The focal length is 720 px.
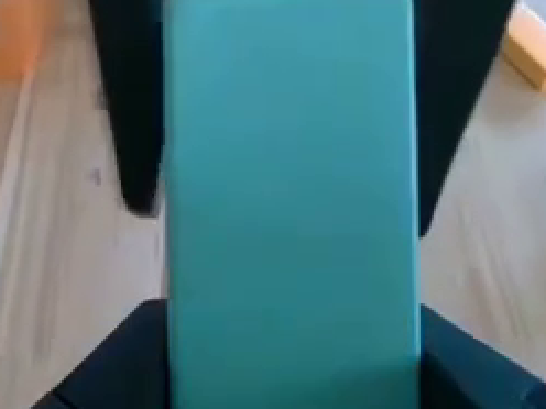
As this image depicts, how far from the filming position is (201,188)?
8.4 cm

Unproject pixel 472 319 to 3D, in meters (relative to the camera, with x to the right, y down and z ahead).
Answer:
(0.094, 0.055, 0.352)

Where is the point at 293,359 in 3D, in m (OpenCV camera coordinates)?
(0.002, 0.018, 0.084)

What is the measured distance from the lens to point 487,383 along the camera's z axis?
0.256 ft

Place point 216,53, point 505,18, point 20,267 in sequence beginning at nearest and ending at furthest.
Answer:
point 216,53
point 505,18
point 20,267

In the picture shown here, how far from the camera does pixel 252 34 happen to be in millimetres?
83

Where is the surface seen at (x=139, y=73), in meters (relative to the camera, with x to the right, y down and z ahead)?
(-0.020, -0.019, 0.103)

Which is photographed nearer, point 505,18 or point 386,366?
point 386,366

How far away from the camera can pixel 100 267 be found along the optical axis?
0.343 metres

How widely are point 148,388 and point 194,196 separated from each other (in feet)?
0.074

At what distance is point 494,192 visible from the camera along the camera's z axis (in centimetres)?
40.0

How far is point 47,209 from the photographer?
35.9 cm

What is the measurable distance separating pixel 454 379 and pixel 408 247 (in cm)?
1.6

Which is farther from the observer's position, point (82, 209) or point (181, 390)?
point (82, 209)

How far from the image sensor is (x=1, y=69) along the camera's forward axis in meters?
0.406

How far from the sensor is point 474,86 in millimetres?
109

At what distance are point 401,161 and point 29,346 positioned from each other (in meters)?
0.272

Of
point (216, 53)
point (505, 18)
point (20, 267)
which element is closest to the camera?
point (216, 53)

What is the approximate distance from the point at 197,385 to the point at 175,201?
0.87 inches

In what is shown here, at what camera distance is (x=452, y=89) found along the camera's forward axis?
0.358 feet

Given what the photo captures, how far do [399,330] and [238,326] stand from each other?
1.9cm

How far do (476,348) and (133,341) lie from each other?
4.2 cm
